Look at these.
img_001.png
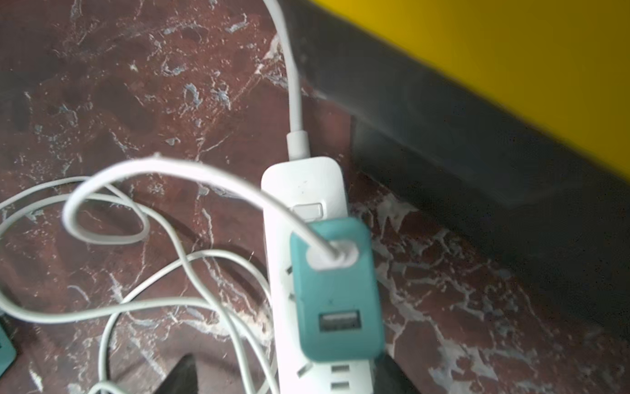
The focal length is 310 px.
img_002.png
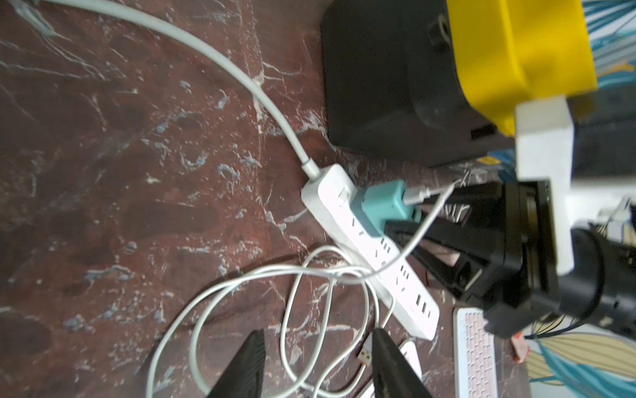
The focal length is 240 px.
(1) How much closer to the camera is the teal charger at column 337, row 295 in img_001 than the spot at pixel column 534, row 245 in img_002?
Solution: 2.4 inches
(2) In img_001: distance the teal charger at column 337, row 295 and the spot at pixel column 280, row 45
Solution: 6.0 inches
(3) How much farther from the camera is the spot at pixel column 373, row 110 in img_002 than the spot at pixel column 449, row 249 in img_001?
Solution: 1.4 inches
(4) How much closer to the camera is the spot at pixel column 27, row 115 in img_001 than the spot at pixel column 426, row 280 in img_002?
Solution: 5.6 inches
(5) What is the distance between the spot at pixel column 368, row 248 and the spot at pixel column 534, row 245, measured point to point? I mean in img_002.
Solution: 4.7 inches
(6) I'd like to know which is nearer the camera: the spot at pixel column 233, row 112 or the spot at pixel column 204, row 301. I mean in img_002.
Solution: the spot at pixel column 204, row 301
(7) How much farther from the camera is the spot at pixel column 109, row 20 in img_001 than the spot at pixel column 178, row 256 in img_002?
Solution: 1.8 inches
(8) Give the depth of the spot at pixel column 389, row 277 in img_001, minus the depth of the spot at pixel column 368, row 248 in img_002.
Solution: -2.7 inches
